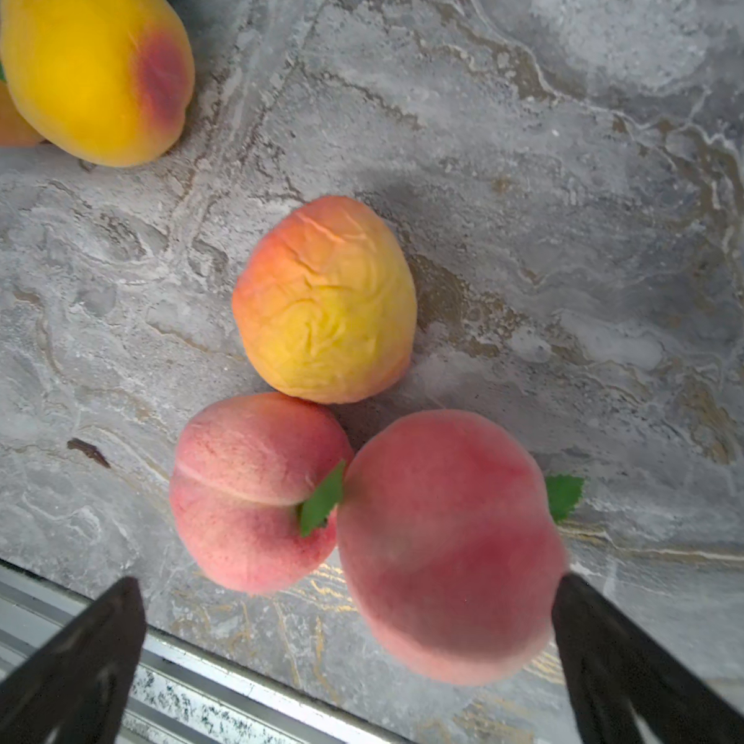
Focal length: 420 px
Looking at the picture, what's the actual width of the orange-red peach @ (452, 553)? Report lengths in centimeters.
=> Looks like 6 cm.
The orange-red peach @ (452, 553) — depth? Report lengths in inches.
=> Estimated at 4 in.
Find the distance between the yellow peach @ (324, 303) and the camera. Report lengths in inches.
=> It's about 5 in away.
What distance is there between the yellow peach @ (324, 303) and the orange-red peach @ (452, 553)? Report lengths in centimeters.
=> I'd say 8 cm.
